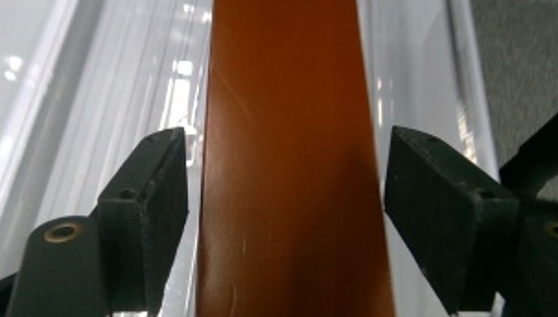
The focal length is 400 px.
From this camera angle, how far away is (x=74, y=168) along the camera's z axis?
0.160m

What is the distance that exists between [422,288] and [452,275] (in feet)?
0.284

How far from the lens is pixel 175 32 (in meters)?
0.188

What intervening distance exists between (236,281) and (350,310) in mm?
21

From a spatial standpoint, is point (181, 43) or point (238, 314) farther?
point (181, 43)

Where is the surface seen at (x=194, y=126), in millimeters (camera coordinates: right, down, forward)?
(-37, -14, 172)

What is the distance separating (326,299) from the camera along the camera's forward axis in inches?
2.83

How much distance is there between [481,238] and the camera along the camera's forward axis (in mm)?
69

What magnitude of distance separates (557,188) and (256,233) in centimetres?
101.8

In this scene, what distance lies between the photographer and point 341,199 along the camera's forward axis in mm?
77

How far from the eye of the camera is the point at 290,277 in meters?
0.071

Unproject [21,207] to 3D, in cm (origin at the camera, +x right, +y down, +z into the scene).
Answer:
(-10.3, 2.0, 15.2)

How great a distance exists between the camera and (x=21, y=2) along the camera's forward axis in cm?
18.6

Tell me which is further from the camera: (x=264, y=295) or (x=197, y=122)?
(x=197, y=122)

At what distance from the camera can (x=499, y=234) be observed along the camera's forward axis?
0.228 feet

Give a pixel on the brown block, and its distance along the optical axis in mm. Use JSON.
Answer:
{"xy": [290, 153], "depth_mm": 77}

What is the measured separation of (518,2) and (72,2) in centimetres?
120.5

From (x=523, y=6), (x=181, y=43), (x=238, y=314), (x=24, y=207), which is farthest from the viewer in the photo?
(x=523, y=6)
